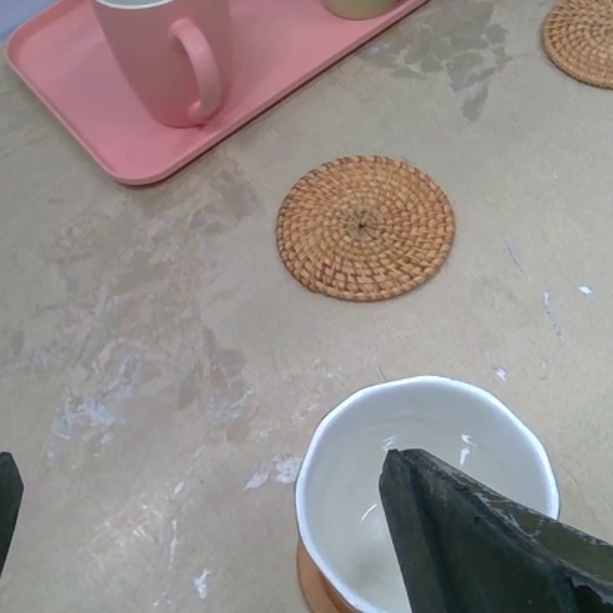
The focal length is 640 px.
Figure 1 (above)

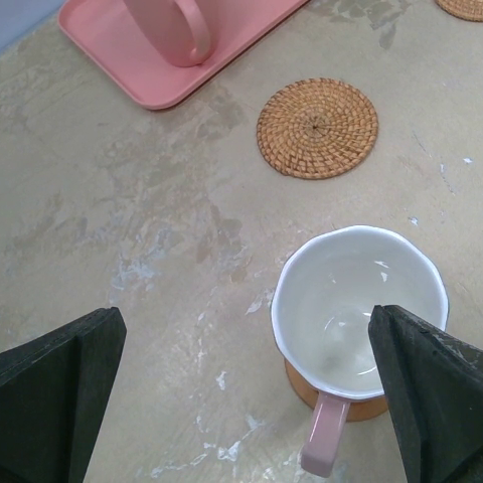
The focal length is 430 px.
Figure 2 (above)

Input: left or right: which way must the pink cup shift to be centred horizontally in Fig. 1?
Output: Right
